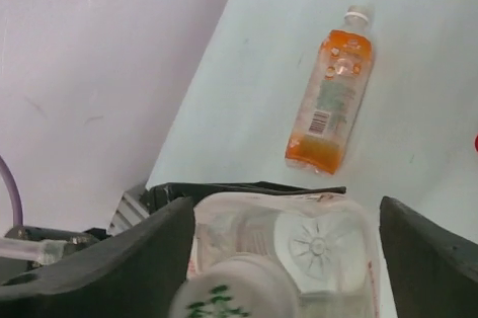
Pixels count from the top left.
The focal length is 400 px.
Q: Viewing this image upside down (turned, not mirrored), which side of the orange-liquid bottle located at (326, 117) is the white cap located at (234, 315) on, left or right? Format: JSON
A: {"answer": "right"}
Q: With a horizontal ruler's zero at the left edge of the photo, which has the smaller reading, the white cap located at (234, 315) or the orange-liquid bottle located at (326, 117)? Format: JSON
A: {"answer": "the white cap"}
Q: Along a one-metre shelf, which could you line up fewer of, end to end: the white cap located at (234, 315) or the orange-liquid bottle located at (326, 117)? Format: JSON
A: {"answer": "the orange-liquid bottle"}
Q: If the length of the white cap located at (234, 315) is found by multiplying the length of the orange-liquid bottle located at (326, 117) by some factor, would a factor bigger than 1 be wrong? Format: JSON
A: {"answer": "yes"}
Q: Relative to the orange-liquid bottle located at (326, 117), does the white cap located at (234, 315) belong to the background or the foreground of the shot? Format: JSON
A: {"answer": "the foreground"}
